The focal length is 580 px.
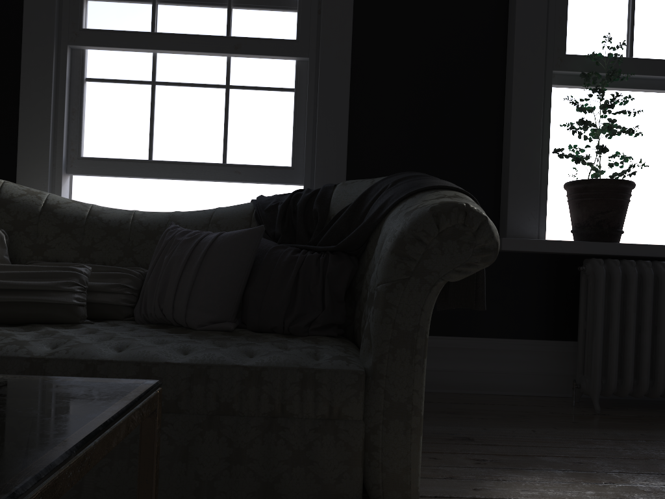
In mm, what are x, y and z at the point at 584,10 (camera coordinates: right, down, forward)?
(1473, -1461, 3362)

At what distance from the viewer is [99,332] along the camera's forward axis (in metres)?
2.10

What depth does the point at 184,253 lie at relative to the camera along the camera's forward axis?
2373mm

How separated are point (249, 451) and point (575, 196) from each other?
2.40 m

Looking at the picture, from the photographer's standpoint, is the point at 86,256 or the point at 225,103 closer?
the point at 86,256

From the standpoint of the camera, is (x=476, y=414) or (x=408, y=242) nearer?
(x=408, y=242)

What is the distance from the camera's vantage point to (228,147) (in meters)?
3.36

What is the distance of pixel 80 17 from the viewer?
3.26 meters

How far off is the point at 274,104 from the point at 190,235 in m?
1.25

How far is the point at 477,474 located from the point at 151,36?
282cm

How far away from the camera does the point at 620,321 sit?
3.17 metres

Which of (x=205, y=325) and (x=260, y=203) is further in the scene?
(x=260, y=203)

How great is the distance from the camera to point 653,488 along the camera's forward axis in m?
2.01

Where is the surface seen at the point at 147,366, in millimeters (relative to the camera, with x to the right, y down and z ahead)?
(-558, 317, 1739)

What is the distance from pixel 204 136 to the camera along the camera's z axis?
335cm

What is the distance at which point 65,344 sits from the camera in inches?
72.8

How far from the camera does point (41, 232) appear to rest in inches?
105

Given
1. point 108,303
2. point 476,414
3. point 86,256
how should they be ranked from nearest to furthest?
point 108,303 → point 86,256 → point 476,414

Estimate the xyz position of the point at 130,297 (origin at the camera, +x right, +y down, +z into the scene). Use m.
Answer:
(-0.87, 0.16, 2.50)

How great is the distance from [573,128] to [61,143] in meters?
2.86

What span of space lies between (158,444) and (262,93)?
284 centimetres

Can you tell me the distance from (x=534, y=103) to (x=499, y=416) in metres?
1.76

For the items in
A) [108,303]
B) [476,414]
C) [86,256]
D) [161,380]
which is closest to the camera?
[161,380]
